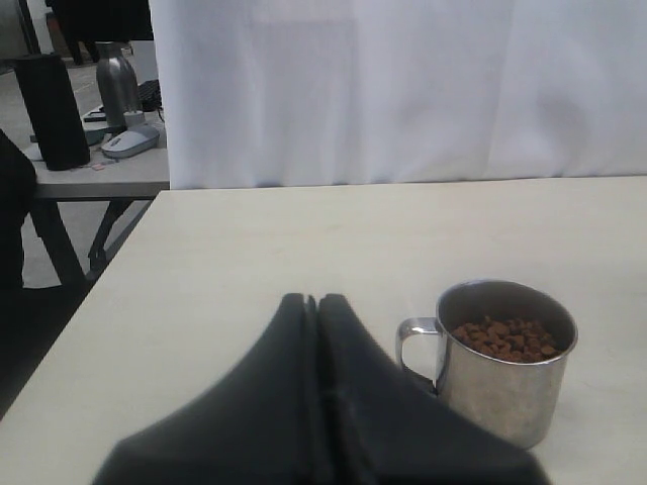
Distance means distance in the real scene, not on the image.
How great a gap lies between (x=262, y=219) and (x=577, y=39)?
0.432m

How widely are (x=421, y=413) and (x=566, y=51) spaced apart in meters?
0.644

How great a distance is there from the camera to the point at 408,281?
0.480 meters

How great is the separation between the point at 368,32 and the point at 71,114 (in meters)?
0.471

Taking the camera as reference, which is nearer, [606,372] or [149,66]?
[606,372]

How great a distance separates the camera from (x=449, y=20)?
1.912 feet

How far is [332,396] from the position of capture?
0.076 m

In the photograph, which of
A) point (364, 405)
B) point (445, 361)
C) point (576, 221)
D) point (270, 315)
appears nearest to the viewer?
point (364, 405)

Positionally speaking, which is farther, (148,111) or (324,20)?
(148,111)

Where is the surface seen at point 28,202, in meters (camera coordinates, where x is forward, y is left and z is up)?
(0.708, 0.412, 0.025)

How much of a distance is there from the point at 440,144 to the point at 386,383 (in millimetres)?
609

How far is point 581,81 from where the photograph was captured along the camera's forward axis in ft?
2.023

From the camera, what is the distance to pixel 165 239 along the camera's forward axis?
0.568 metres

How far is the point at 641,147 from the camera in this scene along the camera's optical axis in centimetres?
65.6

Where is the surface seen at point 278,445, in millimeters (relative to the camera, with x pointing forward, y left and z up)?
(57, 5, -25)

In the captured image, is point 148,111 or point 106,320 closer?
point 106,320

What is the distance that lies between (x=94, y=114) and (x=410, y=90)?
2.264 ft

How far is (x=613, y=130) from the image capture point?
645mm

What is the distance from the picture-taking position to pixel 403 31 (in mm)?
587

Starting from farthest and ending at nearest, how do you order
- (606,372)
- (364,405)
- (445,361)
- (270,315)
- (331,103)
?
(331,103) → (270,315) → (606,372) → (445,361) → (364,405)

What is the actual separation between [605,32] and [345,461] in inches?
26.71

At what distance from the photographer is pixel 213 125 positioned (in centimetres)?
63.9

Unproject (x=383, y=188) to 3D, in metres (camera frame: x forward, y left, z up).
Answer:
(0.671, -0.084, 0.043)
